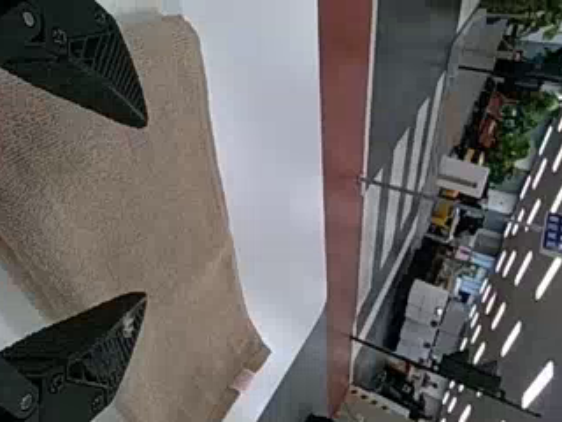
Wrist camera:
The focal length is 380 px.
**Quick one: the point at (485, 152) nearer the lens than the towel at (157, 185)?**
Nope.

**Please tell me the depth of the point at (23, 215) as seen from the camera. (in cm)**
Looks like 20.6 cm.

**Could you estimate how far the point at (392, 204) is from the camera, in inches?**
Estimated at 202.4 in.

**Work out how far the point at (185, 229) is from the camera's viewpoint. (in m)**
Close to 0.317 m.

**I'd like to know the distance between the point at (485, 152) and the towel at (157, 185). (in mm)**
10288 mm

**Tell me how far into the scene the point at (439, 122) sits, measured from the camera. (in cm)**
It's 627.6 cm away.

